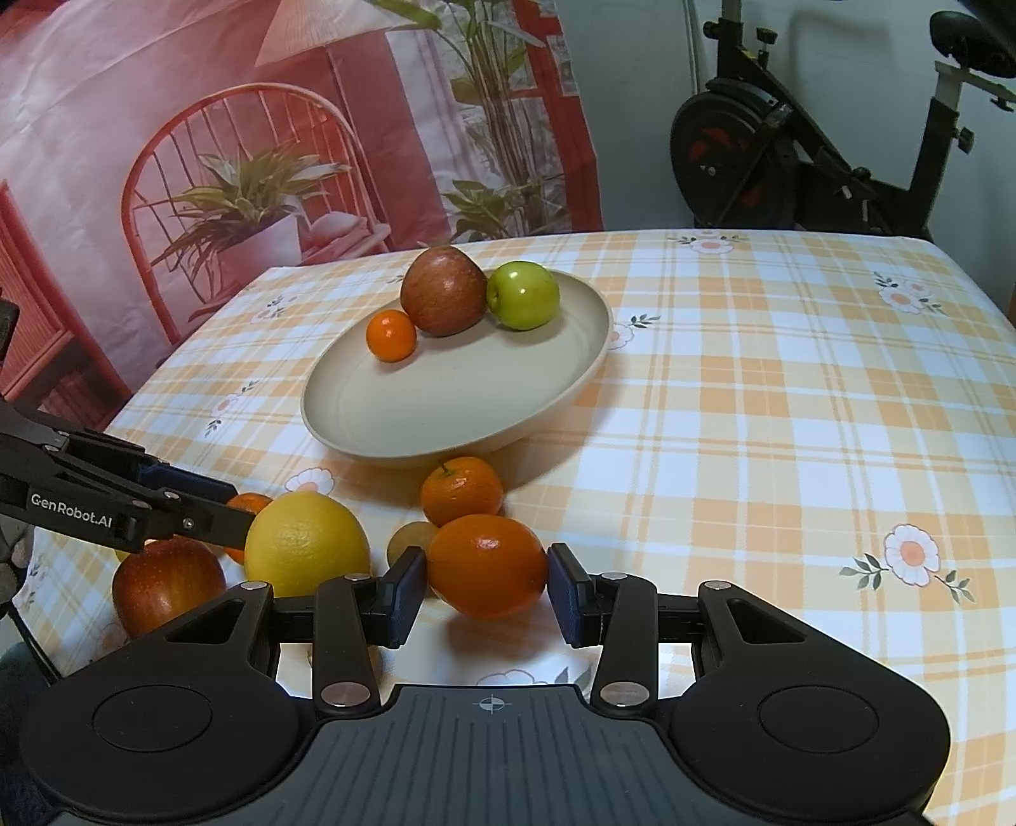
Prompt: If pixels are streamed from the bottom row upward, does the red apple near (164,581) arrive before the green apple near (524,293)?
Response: yes

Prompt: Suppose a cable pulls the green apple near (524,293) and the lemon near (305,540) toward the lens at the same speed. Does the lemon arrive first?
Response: yes

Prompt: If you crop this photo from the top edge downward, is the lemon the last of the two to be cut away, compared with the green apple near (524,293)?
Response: yes

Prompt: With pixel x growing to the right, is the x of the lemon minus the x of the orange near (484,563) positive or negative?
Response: negative

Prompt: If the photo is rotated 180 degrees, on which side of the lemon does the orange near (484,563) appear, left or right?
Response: left

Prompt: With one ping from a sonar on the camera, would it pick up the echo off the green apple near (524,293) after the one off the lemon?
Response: yes

